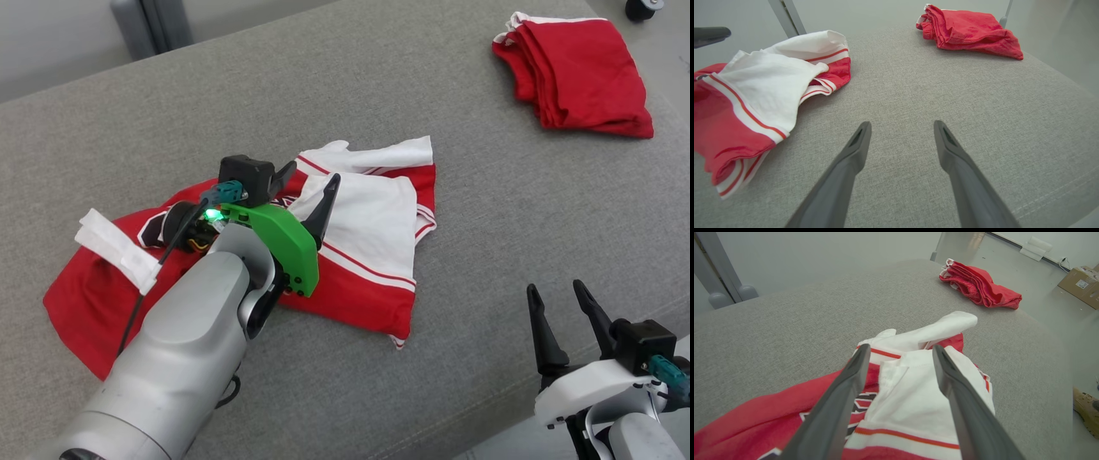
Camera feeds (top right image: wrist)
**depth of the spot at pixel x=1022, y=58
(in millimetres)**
252 millimetres

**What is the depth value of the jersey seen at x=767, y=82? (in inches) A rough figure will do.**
8 inches

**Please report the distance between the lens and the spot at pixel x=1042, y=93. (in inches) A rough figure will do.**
8 inches

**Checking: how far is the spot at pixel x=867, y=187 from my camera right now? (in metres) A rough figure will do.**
0.14 metres

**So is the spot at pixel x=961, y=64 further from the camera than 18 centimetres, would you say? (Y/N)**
Y

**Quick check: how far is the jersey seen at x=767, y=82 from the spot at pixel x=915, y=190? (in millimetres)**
216 millimetres

